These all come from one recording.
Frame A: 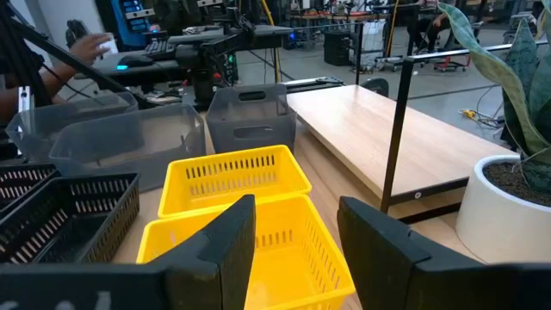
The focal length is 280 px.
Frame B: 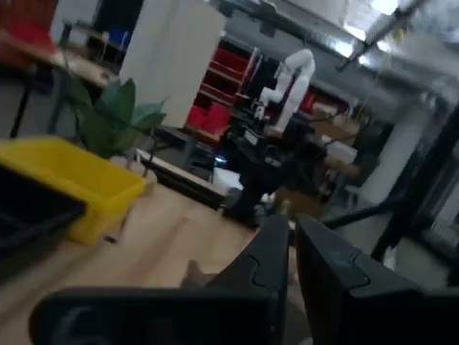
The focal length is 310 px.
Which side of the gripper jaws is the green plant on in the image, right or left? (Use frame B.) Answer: left
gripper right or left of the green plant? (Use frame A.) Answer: left
